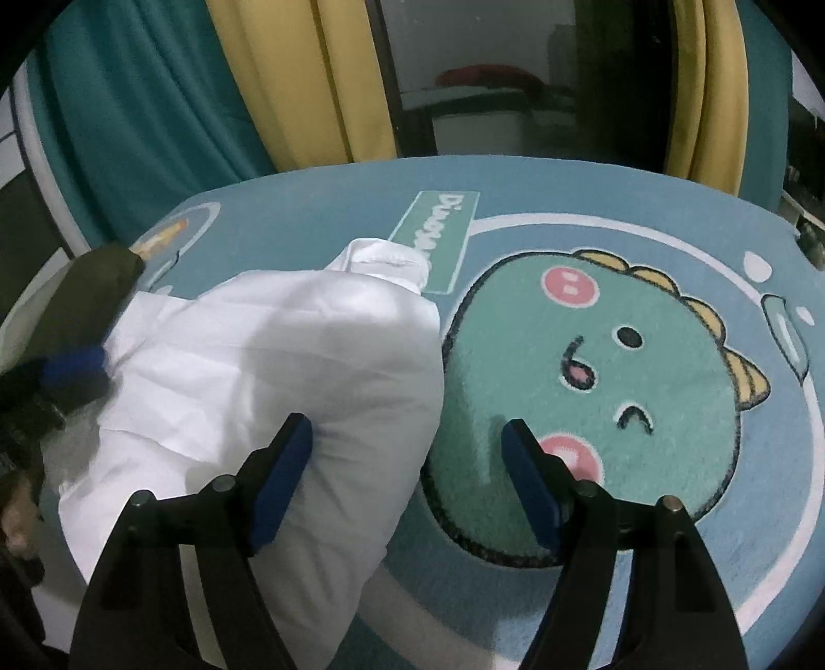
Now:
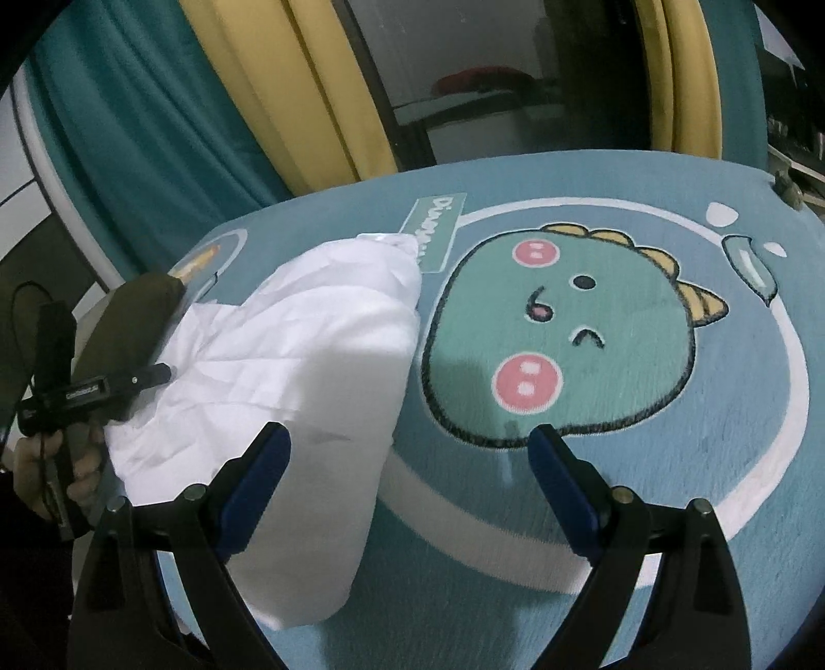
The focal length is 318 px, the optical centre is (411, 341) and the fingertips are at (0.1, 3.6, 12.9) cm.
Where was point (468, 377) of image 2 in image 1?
[484, 461]
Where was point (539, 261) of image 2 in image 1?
[575, 299]
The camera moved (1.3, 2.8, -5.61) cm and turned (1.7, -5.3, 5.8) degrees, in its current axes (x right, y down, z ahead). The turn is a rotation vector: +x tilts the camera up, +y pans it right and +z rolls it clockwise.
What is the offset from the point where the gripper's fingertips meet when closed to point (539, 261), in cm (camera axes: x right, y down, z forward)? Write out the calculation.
In image 1: (575, 299)
Lens distortion: significant, but it mostly cancels in the depth
Without the rotation = (575, 299) rotated by (-1.7, 5.3, -5.8) degrees = (608, 288)
Disparity in x = 608 - 539 = 69 px
Pixels from centre = 608 - 411 = 197 px
Depth = (focal length * move right - pixels from centre * move ahead) / disparity = (318 * 1.3 - 197 * (-5.61)) / 69 = (413.4 - (-1105.17)) / 69 = 1518.57 / 69 = 22.0 cm
Right of the camera ~ 9.7 cm
Down from the camera ~ -6.0 cm
Offset = (right, down, depth) - fingertips = (9.7, -6.0, 22.0) - (0.1, 3.6, 12.9) = (9.6, -9.6, 9.1) cm
If I closed now, would that point be between the fingertips? no
